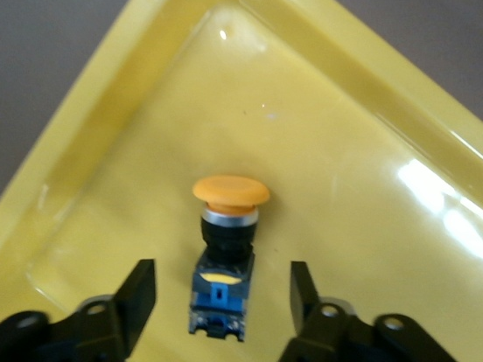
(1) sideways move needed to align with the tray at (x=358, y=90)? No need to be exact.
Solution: right: 7 cm
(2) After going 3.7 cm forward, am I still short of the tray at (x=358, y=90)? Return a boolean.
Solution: false
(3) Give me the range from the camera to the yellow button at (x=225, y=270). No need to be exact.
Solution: 16 cm
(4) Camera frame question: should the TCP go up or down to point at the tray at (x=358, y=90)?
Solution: up
